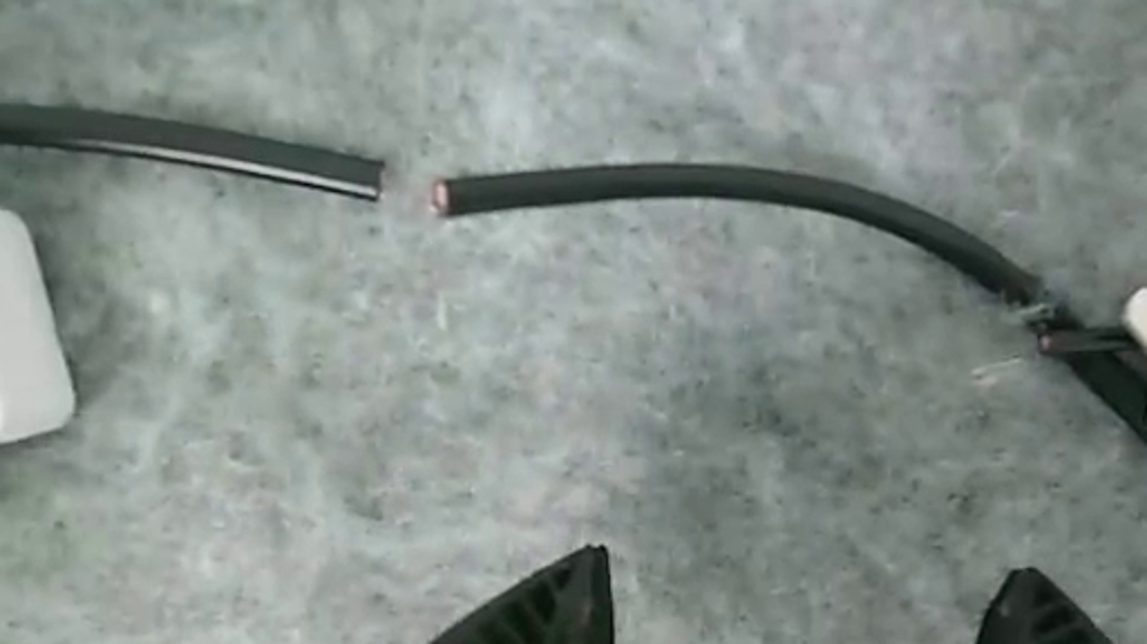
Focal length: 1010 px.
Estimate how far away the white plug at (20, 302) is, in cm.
13.4
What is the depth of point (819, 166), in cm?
13.8
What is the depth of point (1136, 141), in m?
0.14
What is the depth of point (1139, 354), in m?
0.14
